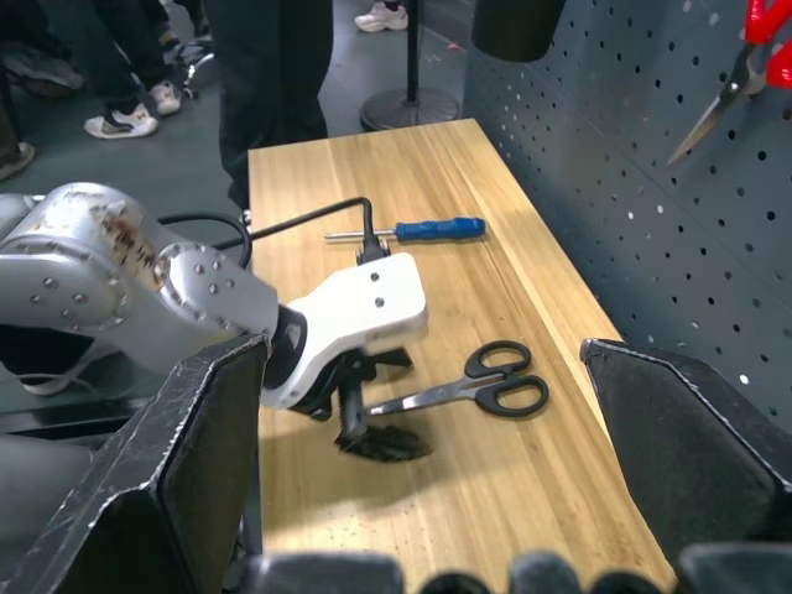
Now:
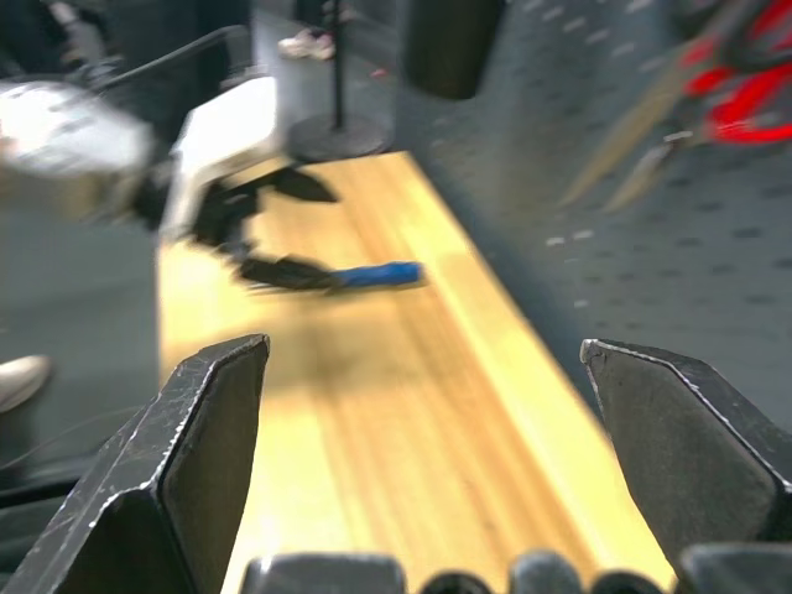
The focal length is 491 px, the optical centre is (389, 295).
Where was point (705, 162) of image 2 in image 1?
[761, 112]
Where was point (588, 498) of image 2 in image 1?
hidden
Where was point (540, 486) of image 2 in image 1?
[583, 418]
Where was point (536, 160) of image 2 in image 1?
[599, 120]
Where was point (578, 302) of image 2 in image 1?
[633, 256]
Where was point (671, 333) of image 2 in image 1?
[720, 281]
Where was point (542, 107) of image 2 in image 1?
[607, 67]
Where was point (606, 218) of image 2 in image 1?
[664, 173]
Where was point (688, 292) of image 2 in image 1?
[738, 240]
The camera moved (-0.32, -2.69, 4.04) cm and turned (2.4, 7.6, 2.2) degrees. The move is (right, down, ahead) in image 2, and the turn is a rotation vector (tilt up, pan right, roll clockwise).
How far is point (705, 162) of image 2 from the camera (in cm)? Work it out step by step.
Match in image 1: (761, 112)
Lens distortion: small
With the camera's turn undone = (761, 112) rotated by (-2.4, -7.6, -2.2) degrees = (657, 137)
Disparity in x = 657 − 705 = -48 px
Pixels from centre = 657 − 389 = 268 px
Depth = (focal length × move right − pixels from centre × move ahead) / disparity = (491 × (-0.32) − 268 × 4.04) / (-48) = (-157.12 − 1082.72) / (-48) = -1239.84 / (-48) = 25.8 cm
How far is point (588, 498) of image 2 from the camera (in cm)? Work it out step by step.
Match in image 1: hidden, so can't triangulate
Depth ≈ 31.2 cm
